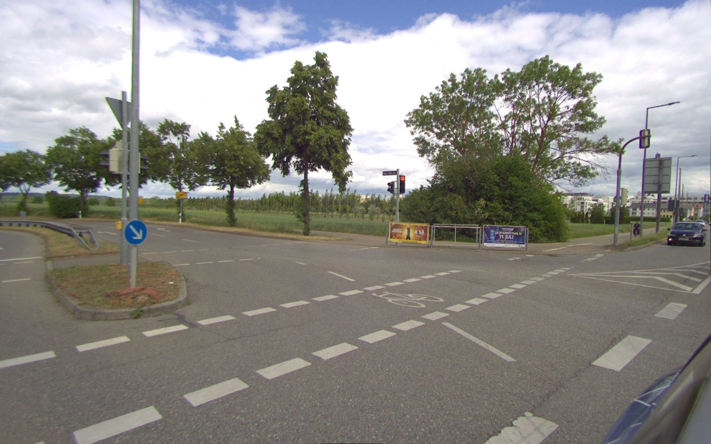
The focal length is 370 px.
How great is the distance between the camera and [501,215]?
73.8ft

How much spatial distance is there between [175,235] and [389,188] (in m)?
15.0

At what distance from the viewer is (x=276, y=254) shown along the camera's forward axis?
44.8 feet

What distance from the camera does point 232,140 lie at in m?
27.7

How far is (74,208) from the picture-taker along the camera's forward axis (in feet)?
155

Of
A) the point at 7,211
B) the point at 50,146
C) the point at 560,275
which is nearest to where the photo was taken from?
the point at 560,275

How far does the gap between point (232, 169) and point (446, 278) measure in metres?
22.2

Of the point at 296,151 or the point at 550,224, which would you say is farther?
the point at 550,224

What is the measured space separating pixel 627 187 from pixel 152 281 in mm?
22711

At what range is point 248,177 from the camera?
28876mm

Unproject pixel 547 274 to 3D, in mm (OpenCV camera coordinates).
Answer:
(5141, 1430, 9599)

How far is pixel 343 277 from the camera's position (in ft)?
28.9

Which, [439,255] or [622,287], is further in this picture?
[439,255]

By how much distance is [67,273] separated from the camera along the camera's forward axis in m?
7.87

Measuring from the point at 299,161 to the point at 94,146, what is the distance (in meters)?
30.3

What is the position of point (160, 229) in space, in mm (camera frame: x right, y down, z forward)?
(-15310, 932, 29620)

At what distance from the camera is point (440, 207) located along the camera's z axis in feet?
76.2

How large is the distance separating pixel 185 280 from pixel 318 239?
12.0 metres

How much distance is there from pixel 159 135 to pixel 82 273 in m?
32.3

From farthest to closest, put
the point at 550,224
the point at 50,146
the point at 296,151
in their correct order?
the point at 50,146, the point at 550,224, the point at 296,151

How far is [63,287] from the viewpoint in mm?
6716

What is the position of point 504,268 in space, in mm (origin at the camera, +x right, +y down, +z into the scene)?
(4488, 1409, 10700)

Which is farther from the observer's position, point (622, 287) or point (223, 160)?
point (223, 160)
